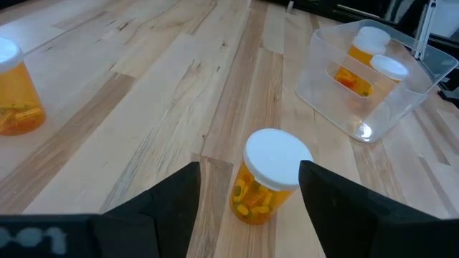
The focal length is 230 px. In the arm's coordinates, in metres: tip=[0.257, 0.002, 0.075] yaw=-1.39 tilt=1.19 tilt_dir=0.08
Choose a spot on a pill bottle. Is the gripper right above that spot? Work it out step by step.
Pill bottle: at (267, 183)
Going straight down, the gripper lands at: (216, 247)
Gap right in the image ≈ 0.019 m
Gap up in the image ≈ 0.016 m
Image right, in the arm's axes = (cos(yaw), sin(yaw)) = (cos(-1.39), sin(-1.39)) = (0.180, -0.984)
Image up, in the arm's axes = (-sin(yaw), cos(yaw)) = (0.984, 0.180)
Move = gap right × image right + gap up × image up = 0.019 × (0.180, -0.984) + 0.016 × (0.984, 0.180) = (0.019, -0.016) m
Goal = tip + move = (0.257, 0.002) + (0.019, -0.016) = (0.276, -0.014) m
Distance to move = √(0.019² + (-0.016)²) = 0.025 m
Lined up (within 0.02 m)? 0.025 ≥ 0.02, so no
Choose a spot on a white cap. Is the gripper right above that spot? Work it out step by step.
White cap: at (276, 150)
Going straight down, the gripper lands at: (216, 247)
Gap right in the image ≈ 0.025 m
Gap up in the image ≈ 0.038 m
Image right, in the arm's axes = (cos(yaw), sin(yaw)) = (cos(-1.39), sin(-1.39)) = (0.180, -0.984)
Image up, in the arm's axes = (-sin(yaw), cos(yaw)) = (0.984, 0.180)
Move = gap right × image right + gap up × image up = 0.025 × (0.180, -0.984) + 0.038 × (0.984, 0.180) = (0.042, -0.018) m
Goal = tip + move = (0.257, 0.002) + (0.042, -0.018) = (0.299, -0.016) m
Distance to move = √(0.042² + (-0.018)²) = 0.046 m
Lined up (within 0.02 m)? 0.046 ≥ 0.02, so no
